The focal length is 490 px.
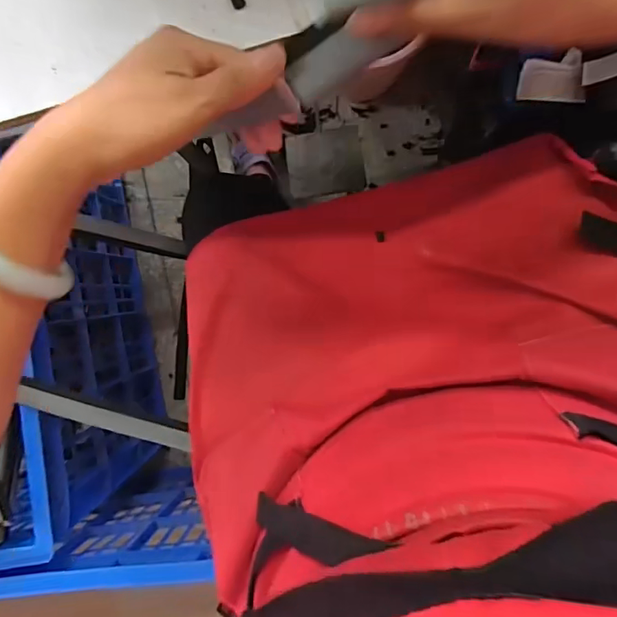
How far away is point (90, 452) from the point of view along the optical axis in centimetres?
78.0

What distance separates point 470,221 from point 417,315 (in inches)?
4.33

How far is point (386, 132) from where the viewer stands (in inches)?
37.80

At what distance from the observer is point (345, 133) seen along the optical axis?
0.791 metres

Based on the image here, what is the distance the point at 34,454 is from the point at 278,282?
419 mm

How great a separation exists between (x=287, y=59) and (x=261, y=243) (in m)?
0.253

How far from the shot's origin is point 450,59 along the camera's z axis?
0.876 metres

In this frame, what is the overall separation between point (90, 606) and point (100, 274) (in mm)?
657

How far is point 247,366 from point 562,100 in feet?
1.400

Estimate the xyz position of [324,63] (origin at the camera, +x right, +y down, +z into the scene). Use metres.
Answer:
(0.008, -0.126, 0.238)

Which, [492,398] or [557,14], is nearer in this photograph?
[557,14]

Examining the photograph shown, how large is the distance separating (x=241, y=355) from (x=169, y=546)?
0.434m

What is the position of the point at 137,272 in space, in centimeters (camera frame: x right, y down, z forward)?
(-36.8, -8.2, 103.7)

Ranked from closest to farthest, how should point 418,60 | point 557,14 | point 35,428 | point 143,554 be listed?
1. point 557,14
2. point 35,428
3. point 143,554
4. point 418,60

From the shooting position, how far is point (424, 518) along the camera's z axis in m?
0.317

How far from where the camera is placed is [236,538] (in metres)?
0.441

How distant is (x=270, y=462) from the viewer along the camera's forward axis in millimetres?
426

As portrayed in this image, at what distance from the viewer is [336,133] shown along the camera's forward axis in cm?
79.5

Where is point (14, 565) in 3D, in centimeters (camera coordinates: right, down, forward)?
(-35.3, 30.2, 61.4)

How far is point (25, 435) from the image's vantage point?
639 mm

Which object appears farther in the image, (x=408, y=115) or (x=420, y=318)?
(x=408, y=115)

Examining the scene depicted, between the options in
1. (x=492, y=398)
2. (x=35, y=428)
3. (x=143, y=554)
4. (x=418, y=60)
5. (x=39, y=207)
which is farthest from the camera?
(x=418, y=60)

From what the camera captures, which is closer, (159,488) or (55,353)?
(55,353)
